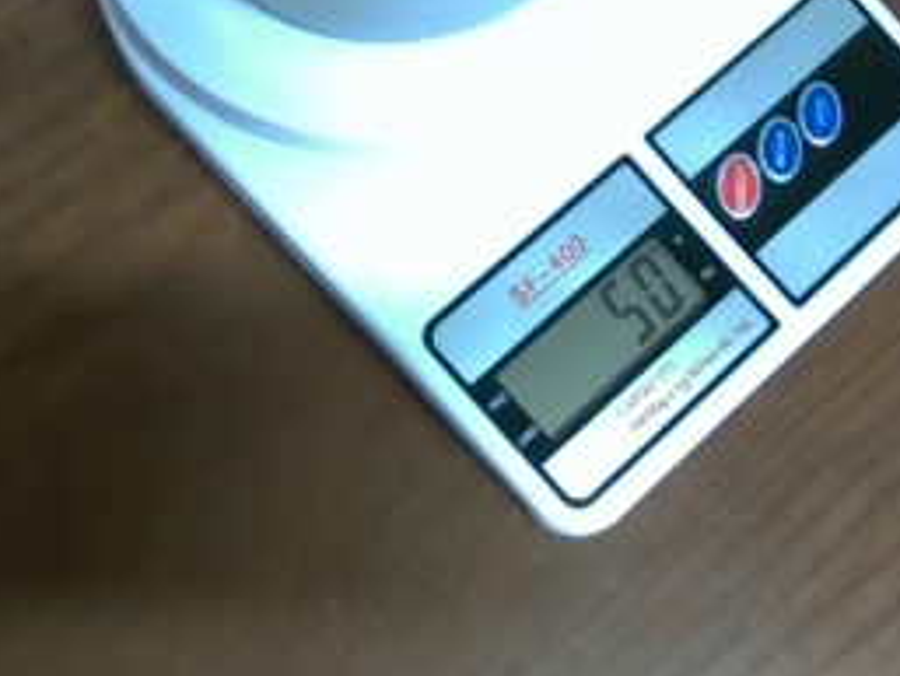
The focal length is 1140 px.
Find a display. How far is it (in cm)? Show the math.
Location: (642, 299)
Edge pixels: (526, 408), (682, 267)
Apparent size = sqrt((682 - 526)**2 + (408 - 267)**2) = 210 px
Actual size ~ 5.1 cm
Distance = focal length * actual size / apparent size = 1140 * 5.1 / 210 = 27.7 cm
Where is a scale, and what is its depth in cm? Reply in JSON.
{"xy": [590, 190], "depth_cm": 26.9}
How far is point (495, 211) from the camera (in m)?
0.266
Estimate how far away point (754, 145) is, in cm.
27.7
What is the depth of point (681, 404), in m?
0.266
